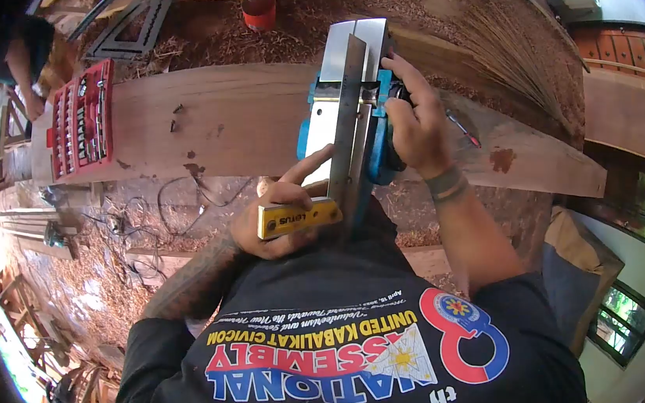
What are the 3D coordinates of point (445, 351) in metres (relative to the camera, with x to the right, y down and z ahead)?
(0.096, 0.121, 0.148)

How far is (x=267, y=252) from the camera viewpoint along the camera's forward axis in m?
0.297

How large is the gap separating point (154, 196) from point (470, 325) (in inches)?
64.66

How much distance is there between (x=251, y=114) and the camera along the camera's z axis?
1.391 feet

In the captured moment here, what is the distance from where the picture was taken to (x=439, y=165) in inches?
10.72

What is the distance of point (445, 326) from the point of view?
0.554 feet

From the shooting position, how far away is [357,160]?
32.4 centimetres

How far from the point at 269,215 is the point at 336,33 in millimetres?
297

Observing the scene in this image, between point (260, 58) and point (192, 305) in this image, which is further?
point (260, 58)

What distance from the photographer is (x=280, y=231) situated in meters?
0.265

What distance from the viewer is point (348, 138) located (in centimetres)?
31.5

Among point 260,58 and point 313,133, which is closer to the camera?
point 313,133

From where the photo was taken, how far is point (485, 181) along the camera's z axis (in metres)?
0.558

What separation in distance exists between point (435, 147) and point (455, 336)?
207 mm

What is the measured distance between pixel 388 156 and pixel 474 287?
0.243 m

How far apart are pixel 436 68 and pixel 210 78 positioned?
0.566m

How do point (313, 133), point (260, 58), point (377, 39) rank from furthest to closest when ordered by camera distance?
1. point (260, 58)
2. point (313, 133)
3. point (377, 39)

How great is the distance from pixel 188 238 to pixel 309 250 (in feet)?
4.468

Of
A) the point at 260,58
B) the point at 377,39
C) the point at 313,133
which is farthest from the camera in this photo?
the point at 260,58

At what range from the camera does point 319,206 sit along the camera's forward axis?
0.303 meters

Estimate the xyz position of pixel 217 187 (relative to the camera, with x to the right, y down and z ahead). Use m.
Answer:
(-0.618, -0.081, 1.327)

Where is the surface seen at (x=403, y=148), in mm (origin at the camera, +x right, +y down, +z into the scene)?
(94, -62, 269)
